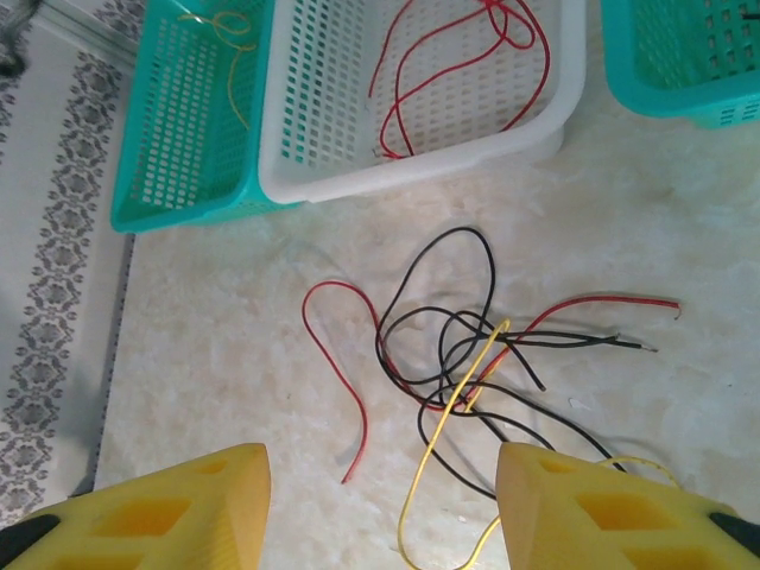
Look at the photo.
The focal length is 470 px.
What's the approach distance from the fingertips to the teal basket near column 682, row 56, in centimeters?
The teal basket near column 682, row 56: 27.5 centimeters.
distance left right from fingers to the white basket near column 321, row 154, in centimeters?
Roughly 5.4 centimeters to the left for the white basket near column 321, row 154.
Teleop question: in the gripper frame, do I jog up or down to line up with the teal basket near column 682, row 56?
To aim directly at the teal basket near column 682, row 56, the end effector must shift, in its own frame, up.
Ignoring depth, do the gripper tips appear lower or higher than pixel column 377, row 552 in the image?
In the image, the gripper tips appear higher than pixel column 377, row 552.
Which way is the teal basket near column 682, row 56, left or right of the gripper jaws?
For the teal basket near column 682, row 56, it's right.
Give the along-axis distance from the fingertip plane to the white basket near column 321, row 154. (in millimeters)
Close to 379 millimeters.
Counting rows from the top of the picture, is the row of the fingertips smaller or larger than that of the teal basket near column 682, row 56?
The row number is larger for the fingertips.
